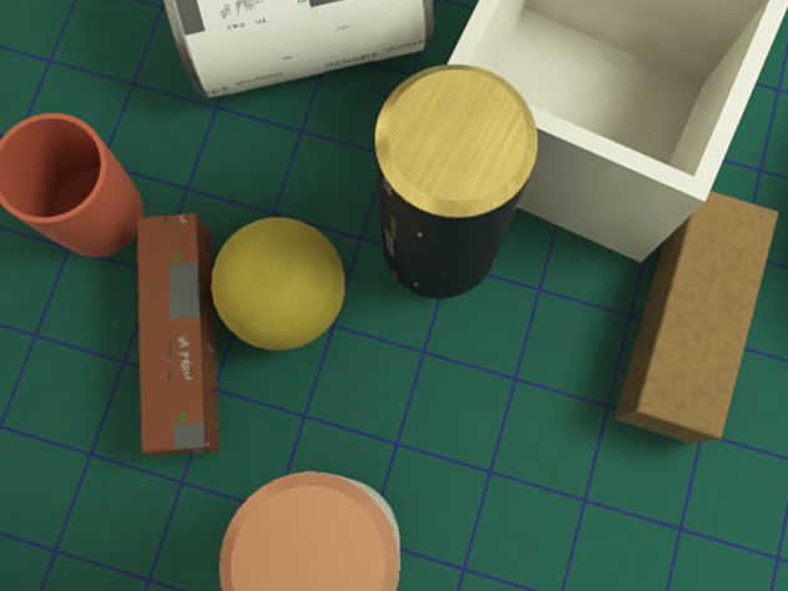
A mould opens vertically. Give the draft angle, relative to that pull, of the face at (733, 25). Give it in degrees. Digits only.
0
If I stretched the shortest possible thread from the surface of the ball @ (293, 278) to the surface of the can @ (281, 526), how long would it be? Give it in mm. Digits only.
56
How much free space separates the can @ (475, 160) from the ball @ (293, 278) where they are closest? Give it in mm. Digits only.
20
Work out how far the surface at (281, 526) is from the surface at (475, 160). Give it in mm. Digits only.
128
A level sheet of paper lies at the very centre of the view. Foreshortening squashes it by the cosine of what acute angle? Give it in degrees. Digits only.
12
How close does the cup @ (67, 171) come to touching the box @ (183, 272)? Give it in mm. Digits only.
7
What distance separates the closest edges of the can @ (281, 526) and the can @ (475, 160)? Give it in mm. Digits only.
87
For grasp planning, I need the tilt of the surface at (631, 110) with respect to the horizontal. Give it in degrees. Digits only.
0
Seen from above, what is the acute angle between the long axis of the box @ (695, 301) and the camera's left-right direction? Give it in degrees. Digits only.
71
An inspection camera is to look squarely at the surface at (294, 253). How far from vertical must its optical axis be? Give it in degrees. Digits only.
24
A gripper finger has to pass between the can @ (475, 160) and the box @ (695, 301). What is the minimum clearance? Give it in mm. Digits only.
72
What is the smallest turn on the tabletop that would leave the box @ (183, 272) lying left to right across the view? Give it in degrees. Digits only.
85
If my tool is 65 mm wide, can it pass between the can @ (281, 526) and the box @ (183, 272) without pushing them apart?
No
